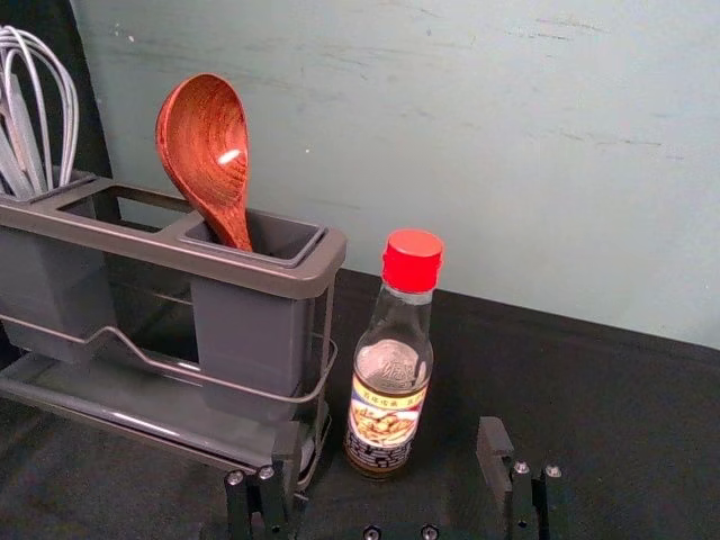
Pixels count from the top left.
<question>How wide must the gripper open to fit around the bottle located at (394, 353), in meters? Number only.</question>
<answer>0.044</answer>
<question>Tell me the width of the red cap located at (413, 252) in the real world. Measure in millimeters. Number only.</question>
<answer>29</answer>
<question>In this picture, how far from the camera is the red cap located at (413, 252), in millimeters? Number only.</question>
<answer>217</answer>
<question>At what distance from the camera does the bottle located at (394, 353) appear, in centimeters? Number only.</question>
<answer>24.4</answer>
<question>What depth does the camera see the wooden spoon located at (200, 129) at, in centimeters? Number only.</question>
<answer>22.9</answer>
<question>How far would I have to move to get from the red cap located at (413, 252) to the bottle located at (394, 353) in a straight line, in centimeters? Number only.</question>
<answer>6.2</answer>
